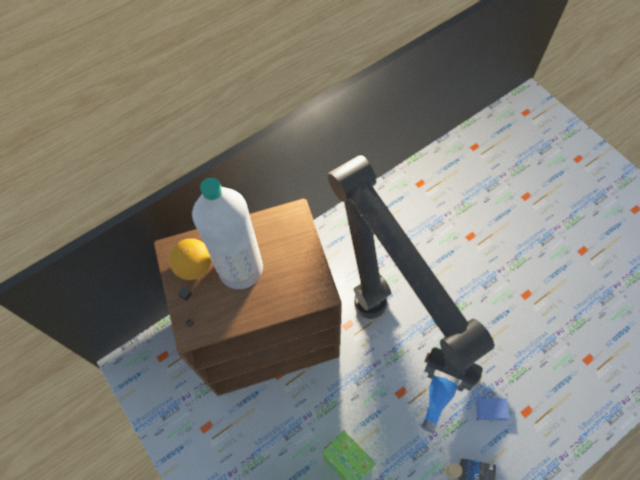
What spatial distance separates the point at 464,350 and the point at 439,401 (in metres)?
0.304

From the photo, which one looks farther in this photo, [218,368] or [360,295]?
[360,295]

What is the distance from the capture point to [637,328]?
58.45 inches

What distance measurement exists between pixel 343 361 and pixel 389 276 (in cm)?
26.7

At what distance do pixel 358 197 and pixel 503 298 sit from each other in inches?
25.02

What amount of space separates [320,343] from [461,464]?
0.432m

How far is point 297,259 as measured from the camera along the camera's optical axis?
3.739 feet

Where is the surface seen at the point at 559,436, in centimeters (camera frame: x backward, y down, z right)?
(-137.2, 47.2, 57.5)

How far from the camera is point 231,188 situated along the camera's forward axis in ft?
4.095

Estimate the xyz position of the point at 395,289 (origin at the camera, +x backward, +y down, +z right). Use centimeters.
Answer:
(-154.5, 13.4, 20.4)

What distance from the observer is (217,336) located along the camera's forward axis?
1.073 metres

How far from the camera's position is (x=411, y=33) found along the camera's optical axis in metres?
2.970

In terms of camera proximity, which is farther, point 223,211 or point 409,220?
point 409,220

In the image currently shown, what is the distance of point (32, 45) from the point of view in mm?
2985

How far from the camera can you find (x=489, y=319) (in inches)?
59.18

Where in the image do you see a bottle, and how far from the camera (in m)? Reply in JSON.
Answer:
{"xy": [227, 234], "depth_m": 0.907}

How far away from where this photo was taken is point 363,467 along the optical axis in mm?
1193

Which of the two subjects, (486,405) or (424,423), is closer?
(424,423)
